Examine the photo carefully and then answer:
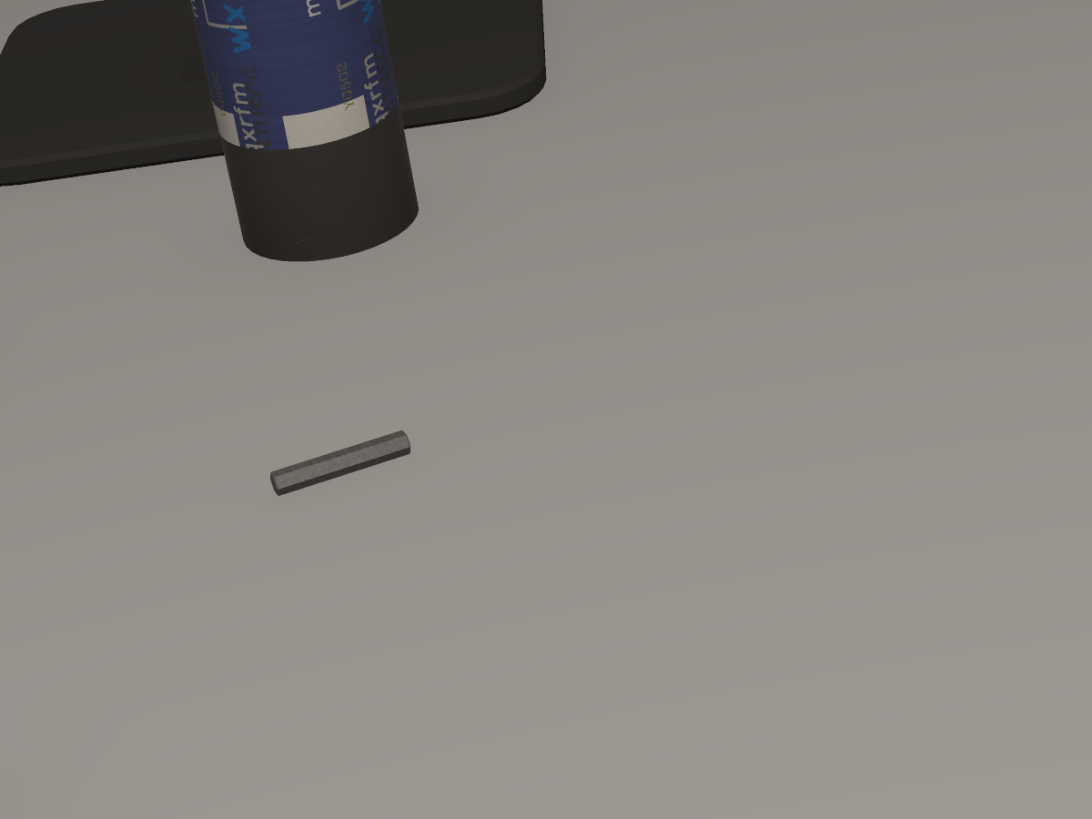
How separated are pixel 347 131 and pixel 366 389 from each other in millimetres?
108

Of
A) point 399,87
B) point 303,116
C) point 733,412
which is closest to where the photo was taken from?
point 733,412

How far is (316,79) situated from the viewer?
32.86 inches

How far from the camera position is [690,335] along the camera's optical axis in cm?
77.8

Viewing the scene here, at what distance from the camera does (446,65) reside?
3.201 ft

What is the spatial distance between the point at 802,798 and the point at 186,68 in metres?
0.508

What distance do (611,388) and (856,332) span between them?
0.240ft

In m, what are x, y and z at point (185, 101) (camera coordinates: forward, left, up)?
(0.982, 0.134, 0.115)

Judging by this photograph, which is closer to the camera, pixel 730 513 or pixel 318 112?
pixel 730 513

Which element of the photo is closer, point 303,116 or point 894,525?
point 894,525

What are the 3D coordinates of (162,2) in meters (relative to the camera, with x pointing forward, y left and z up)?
(1.088, 0.158, 0.168)

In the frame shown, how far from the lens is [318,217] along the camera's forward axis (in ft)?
2.809

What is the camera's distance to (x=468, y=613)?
66.2cm

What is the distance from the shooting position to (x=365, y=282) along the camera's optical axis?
84.3 cm

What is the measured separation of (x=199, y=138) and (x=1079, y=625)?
442 mm

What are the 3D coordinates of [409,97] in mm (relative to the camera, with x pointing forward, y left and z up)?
(952, 49, 112)

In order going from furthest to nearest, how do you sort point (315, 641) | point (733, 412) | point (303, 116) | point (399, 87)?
point (399, 87), point (303, 116), point (733, 412), point (315, 641)

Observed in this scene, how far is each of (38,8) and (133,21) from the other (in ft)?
0.274

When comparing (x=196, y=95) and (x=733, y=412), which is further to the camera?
(x=196, y=95)

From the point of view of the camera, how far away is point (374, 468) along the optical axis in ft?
2.413

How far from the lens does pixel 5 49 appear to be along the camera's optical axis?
106.4 centimetres

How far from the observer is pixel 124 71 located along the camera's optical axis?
1021mm

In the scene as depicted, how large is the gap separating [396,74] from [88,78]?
0.129 metres
